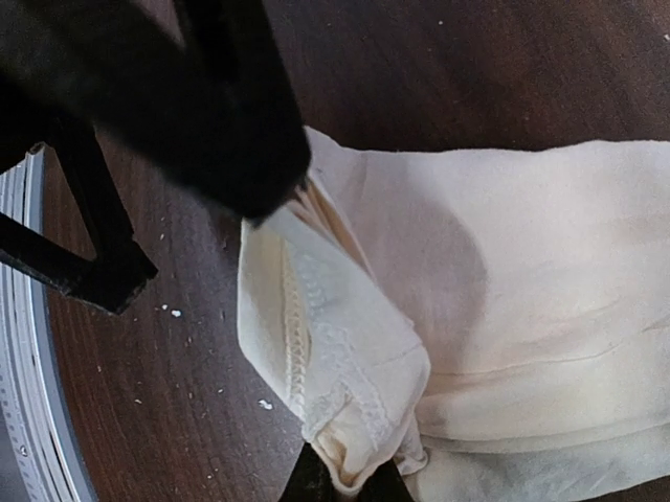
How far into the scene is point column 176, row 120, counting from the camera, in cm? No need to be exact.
3 centimetres
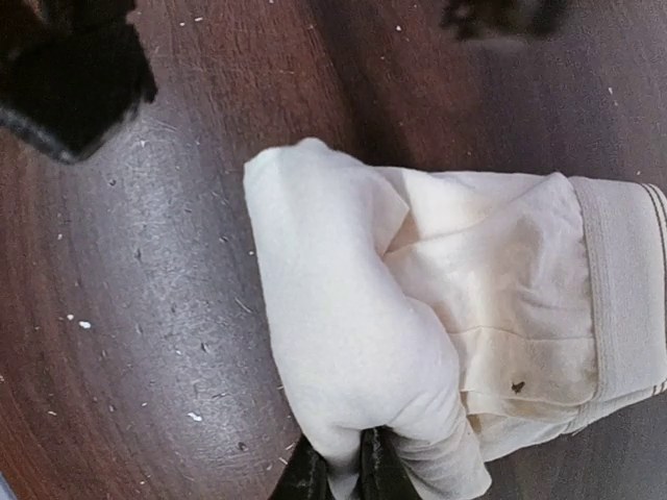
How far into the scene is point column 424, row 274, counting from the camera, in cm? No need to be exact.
9 centimetres
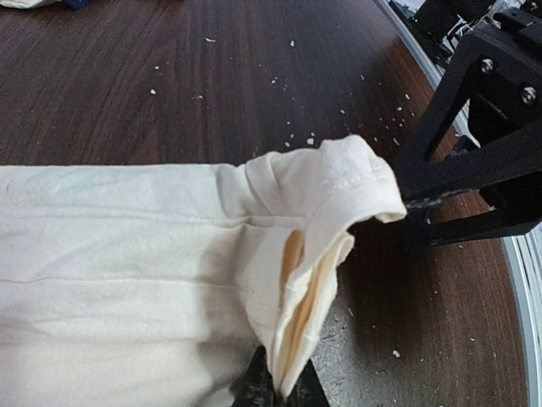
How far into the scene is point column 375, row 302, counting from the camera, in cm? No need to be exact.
13 centimetres
